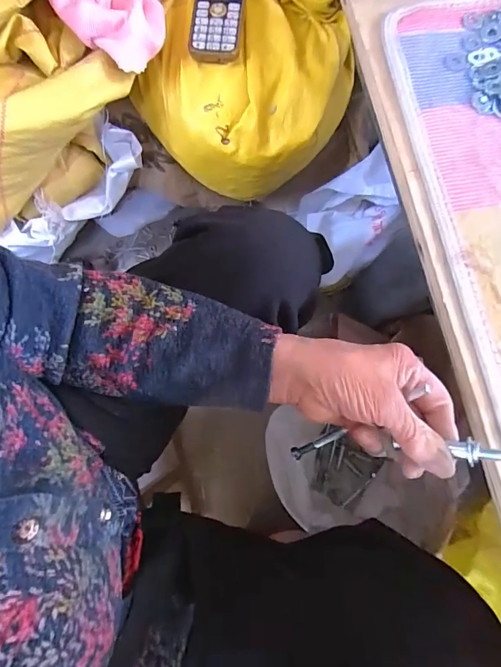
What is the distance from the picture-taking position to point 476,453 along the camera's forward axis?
0.281 metres

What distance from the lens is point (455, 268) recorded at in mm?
324

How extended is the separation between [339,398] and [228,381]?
8.2 cm

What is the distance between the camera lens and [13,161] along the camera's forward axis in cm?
42.6

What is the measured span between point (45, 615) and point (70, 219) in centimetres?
47.4

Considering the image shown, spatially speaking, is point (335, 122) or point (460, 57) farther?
point (335, 122)

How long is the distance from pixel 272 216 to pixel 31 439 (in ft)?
0.839

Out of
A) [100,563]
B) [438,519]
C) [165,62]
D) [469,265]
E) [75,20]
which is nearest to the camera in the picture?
[100,563]

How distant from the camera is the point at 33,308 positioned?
289mm

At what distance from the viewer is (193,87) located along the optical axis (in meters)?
0.429

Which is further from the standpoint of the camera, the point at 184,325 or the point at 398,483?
the point at 398,483

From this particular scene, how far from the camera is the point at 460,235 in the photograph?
1.073 feet

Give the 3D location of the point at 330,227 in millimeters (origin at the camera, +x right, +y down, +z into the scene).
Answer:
(127, -174, 632)

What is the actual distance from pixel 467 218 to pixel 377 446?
7.79 inches

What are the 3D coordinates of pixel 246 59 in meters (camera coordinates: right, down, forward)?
(-0.005, -0.323, 0.431)

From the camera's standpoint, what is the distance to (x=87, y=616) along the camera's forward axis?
0.823 feet

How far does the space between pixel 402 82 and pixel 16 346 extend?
15.51 inches

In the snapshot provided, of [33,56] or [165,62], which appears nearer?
[33,56]

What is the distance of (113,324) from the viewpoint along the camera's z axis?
12.21 inches

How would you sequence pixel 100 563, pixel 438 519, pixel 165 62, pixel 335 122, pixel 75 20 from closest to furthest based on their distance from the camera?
pixel 100 563 → pixel 75 20 → pixel 165 62 → pixel 335 122 → pixel 438 519

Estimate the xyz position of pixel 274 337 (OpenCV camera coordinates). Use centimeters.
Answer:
(1.7, 0.0, 29.4)

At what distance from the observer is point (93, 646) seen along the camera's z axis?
25.7 cm

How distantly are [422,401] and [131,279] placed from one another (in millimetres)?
243
